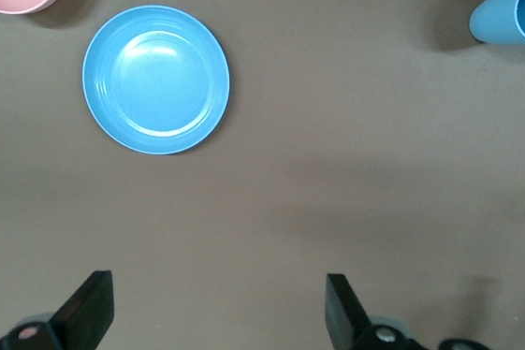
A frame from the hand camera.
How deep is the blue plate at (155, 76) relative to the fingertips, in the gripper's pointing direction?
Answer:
Approximately 359 mm.
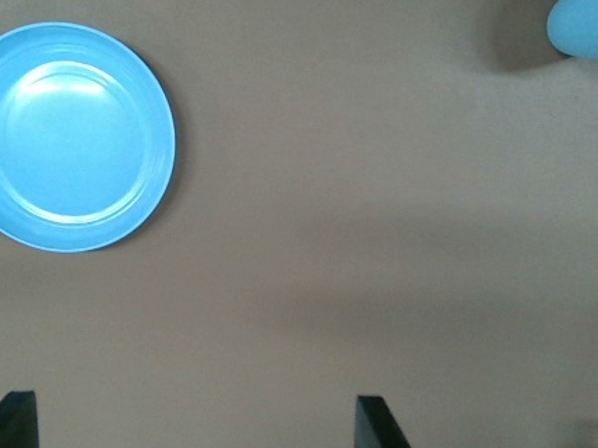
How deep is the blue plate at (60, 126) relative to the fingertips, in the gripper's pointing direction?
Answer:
Approximately 336 mm.
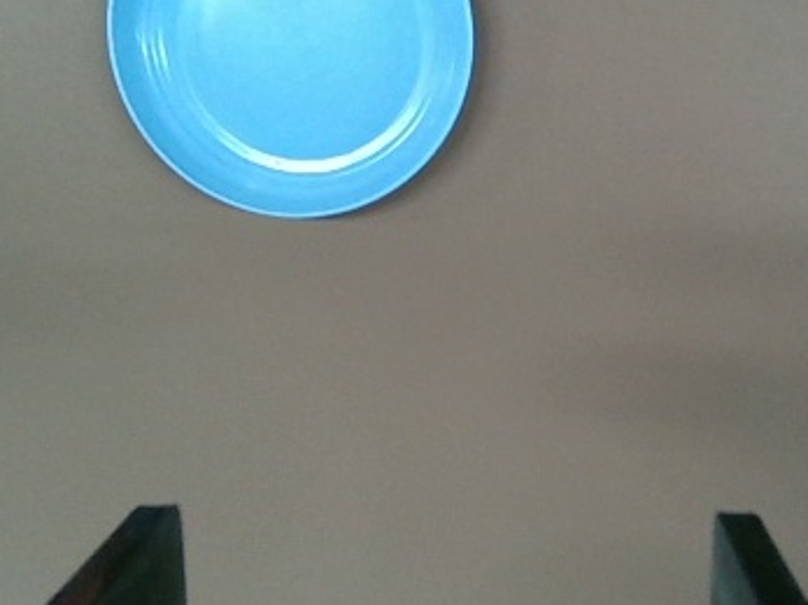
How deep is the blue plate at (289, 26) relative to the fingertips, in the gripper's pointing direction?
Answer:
Approximately 360 mm.
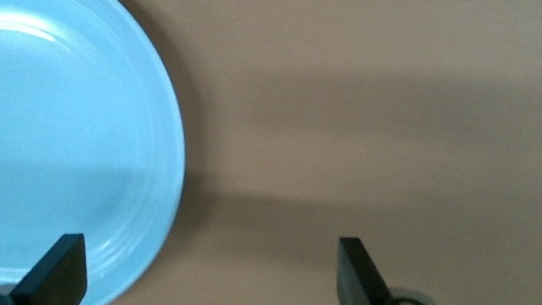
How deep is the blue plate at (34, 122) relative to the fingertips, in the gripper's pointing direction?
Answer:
Approximately 66 mm.
